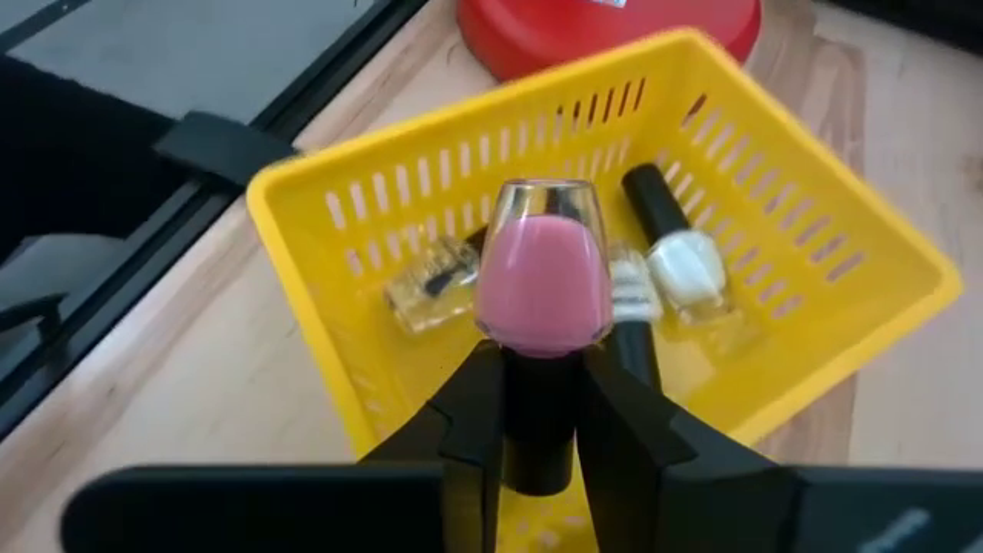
Using depth, how far is the yellow basket at pixel x=840, y=278 from the black cap at pixel x=653, y=201 (centimetres)? 6.3 centimeters
I'm curious how wide the black cap at pixel x=653, y=201 is. (in centimetres) 1.5 centimeters
I'm trying to figure out if the yellow basket at pixel x=840, y=278 or the black cap at pixel x=653, y=201 is closer to the camera. Which? The yellow basket
